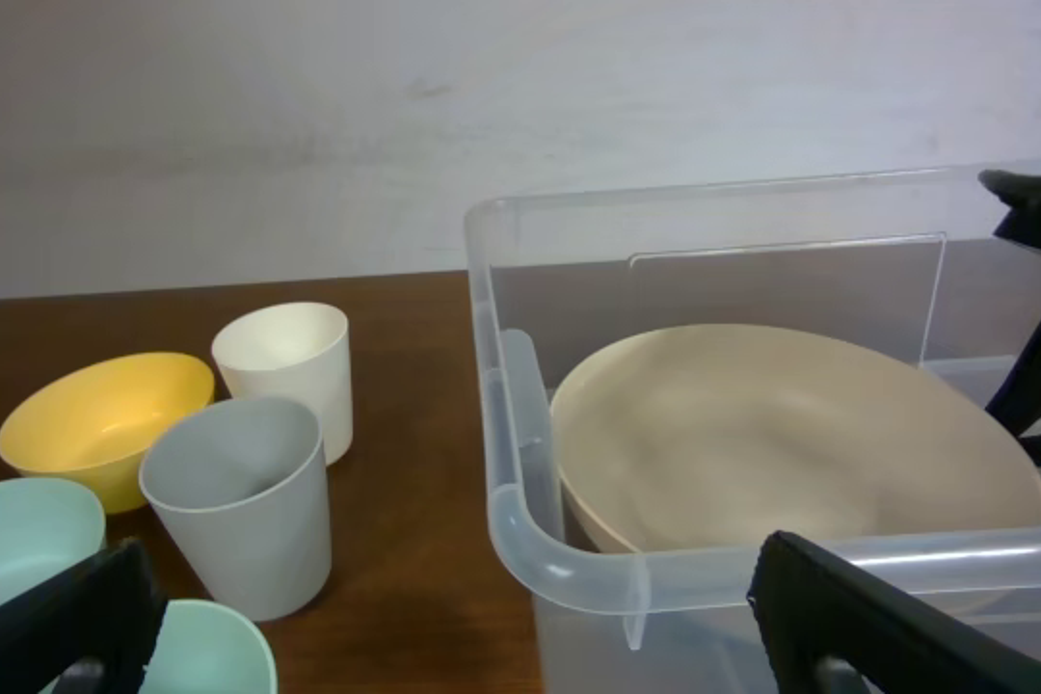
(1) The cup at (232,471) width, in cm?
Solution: Around 6.7 cm, I'd say.
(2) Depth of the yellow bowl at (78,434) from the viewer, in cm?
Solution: Depth: 39.7 cm.
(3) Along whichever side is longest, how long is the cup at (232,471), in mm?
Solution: Around 101 mm long.
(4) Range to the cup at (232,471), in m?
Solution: Roughly 0.299 m from the viewpoint.
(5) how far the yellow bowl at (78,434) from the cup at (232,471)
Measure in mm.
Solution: Around 168 mm.
